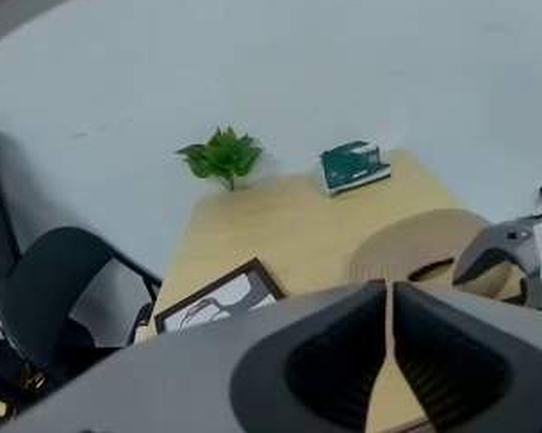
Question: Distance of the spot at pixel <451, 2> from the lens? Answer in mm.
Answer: about 441 mm

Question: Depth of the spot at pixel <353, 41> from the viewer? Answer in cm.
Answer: about 55.0 cm

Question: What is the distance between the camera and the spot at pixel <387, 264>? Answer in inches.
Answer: about 12.8 in

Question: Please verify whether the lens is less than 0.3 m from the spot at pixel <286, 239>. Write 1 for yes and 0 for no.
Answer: 0

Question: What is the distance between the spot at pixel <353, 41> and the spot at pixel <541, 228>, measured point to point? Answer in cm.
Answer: about 61.9 cm

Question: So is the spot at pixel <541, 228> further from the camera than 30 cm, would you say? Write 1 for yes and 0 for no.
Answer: 0

